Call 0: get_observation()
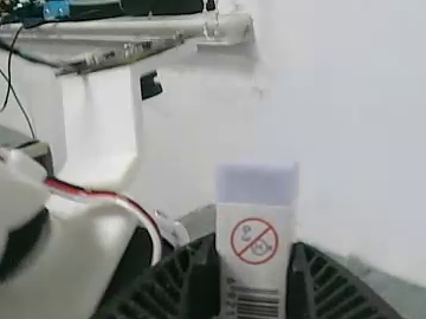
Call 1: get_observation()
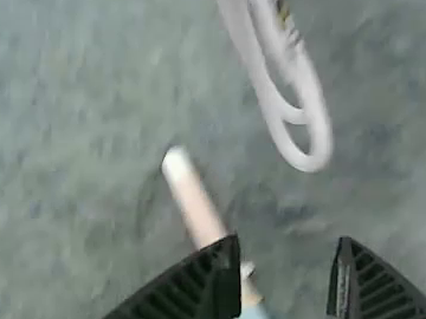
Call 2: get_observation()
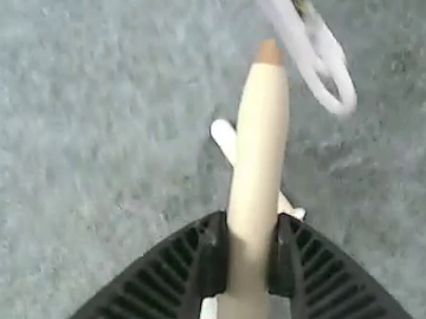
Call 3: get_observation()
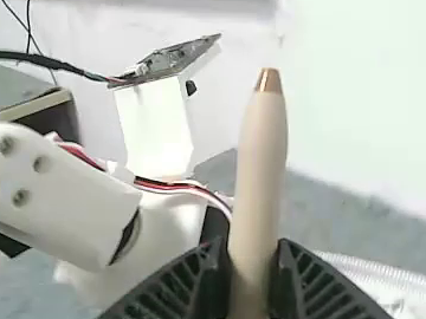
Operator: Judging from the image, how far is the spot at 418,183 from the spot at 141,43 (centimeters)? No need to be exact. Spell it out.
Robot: Fifty centimetres.
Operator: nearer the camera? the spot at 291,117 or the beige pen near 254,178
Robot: The beige pen near 254,178.
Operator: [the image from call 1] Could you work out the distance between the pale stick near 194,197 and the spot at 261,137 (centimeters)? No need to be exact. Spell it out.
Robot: Four centimetres.
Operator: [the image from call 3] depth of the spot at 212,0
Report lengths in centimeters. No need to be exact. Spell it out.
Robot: Sixty-eight centimetres.
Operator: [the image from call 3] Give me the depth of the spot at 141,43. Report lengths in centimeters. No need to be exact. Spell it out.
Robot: Eighty-six centimetres.
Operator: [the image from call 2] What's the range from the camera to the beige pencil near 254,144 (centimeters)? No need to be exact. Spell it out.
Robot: Twelve centimetres.
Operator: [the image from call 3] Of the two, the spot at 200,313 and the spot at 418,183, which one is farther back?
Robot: The spot at 418,183.
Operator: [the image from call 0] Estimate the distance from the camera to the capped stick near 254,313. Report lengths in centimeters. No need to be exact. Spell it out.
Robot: Twelve centimetres.
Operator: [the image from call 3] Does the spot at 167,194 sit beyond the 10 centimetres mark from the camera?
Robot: Yes.
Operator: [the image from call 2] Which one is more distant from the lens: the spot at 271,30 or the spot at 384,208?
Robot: The spot at 271,30.
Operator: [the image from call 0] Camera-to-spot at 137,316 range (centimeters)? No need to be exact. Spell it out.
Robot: Ten centimetres.
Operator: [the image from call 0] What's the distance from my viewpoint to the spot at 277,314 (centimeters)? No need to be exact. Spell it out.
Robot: Twelve centimetres.
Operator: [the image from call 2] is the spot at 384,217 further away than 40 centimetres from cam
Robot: No.
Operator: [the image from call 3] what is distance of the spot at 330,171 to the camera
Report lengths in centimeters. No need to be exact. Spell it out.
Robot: Sixty-four centimetres.
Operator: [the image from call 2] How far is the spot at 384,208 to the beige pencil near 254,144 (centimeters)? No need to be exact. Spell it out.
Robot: Fifteen centimetres.
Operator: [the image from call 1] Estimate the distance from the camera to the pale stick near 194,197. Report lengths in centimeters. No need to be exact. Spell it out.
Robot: Twenty-four centimetres.
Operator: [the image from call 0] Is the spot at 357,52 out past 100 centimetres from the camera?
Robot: No.
